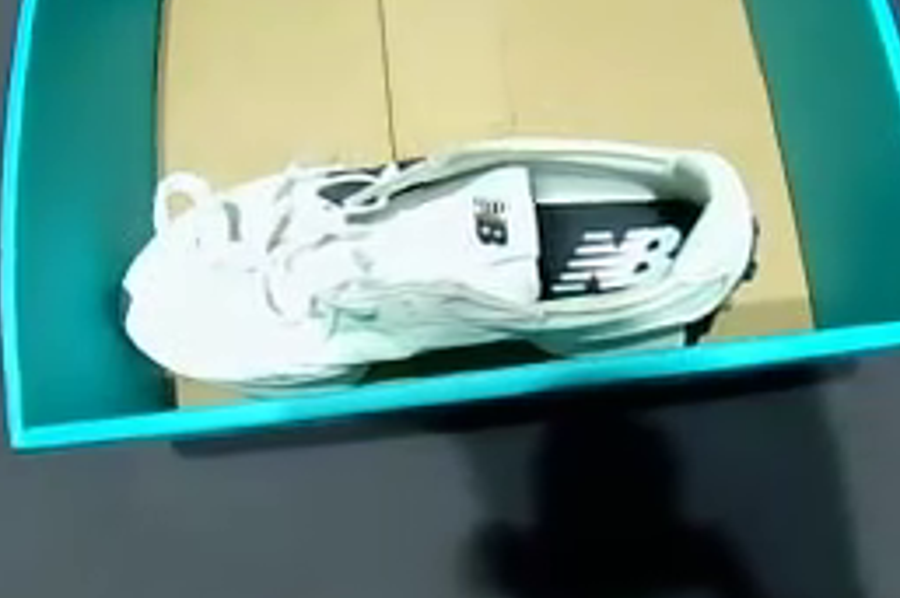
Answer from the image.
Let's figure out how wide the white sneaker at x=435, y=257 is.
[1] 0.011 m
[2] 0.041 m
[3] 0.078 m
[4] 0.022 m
[3] 0.078 m
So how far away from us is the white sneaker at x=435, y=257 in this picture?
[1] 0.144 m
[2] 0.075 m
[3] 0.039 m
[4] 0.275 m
[4] 0.275 m
